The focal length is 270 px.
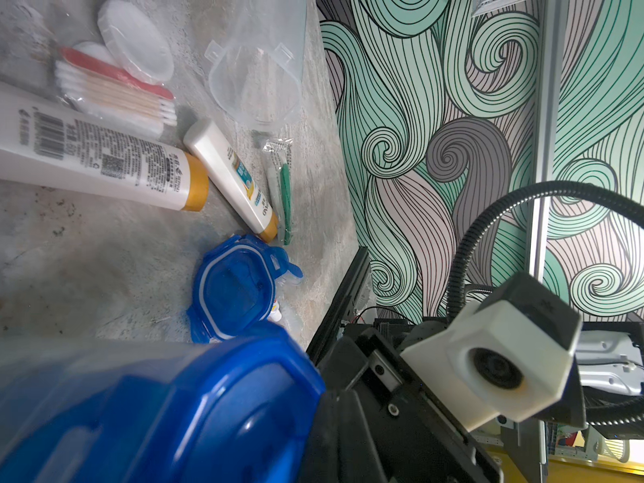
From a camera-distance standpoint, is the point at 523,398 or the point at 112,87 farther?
the point at 112,87

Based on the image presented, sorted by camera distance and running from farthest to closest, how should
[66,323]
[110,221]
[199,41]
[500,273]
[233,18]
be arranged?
[500,273] > [233,18] > [199,41] > [110,221] > [66,323]

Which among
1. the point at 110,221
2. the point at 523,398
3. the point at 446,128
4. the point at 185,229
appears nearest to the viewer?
the point at 523,398

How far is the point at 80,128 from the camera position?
0.461 feet

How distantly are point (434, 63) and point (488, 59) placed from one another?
0.10 metres

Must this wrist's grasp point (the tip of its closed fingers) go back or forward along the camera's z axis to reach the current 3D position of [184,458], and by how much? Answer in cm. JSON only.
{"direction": "back", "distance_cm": 3.5}

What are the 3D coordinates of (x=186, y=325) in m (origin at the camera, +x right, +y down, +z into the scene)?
(-0.101, 0.060, 0.207)

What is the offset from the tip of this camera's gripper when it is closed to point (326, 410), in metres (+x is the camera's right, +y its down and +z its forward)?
(-0.003, -0.005, -0.015)

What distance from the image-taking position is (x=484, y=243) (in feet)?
2.17

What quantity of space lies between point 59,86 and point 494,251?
2.534 feet

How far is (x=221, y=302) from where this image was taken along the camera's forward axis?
0.765 ft

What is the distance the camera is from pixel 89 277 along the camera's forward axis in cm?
15.3

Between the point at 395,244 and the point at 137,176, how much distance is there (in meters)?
0.65

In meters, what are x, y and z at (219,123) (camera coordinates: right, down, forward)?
(-0.090, -0.098, 0.247)

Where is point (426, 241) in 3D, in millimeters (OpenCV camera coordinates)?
(275, 1, 702)

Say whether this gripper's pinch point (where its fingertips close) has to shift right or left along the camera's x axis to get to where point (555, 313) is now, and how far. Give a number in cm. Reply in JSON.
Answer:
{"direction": "right", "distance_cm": 9.2}

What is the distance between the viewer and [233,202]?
248 millimetres

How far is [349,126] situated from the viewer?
2.159 feet

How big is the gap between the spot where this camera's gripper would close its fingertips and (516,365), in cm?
7.5

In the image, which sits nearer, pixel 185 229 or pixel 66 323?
pixel 66 323

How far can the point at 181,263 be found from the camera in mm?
205

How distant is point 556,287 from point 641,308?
0.18 m

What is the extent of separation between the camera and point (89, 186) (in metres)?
0.15

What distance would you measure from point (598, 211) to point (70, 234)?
0.84m

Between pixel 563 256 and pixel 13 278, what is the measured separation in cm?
85.5

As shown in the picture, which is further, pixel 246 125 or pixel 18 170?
pixel 246 125

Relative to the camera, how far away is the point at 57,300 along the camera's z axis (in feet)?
0.46
